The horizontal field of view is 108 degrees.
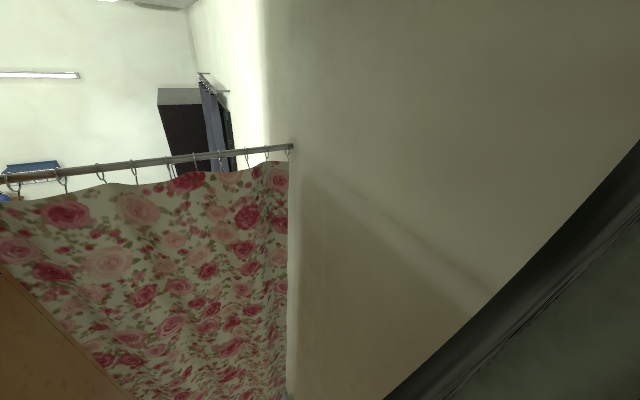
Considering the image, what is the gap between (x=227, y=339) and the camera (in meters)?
1.018

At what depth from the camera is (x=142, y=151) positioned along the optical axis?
8.841ft

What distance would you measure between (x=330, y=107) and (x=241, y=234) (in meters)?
0.475

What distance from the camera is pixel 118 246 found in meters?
0.607

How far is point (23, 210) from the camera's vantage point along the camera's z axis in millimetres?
473

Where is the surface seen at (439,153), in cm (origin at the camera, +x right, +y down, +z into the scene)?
(14.9, -5.8, 29.4)

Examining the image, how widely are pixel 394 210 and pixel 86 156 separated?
11.018 ft

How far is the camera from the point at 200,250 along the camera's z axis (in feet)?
2.359

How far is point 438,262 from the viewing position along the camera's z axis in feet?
1.082

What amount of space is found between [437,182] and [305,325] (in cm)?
90.7

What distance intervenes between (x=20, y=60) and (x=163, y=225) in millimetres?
2759

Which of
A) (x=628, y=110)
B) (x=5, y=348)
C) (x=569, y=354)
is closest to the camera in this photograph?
(x=628, y=110)

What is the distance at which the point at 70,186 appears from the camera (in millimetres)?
2541

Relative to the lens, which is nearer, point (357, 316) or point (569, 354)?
point (569, 354)

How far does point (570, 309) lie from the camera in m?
0.292

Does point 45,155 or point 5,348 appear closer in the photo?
point 5,348

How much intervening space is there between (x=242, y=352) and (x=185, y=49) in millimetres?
2809

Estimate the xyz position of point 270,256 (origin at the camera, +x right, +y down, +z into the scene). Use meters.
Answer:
(-0.192, 0.220, 0.913)

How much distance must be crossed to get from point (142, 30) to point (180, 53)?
324 mm

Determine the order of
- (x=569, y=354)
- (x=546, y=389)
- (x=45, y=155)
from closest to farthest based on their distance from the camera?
(x=569, y=354), (x=546, y=389), (x=45, y=155)

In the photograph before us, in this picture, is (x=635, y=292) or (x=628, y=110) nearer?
(x=628, y=110)

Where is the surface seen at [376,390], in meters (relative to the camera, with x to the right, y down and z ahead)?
(0.136, 0.460, 0.567)

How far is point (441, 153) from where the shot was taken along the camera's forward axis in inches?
11.47
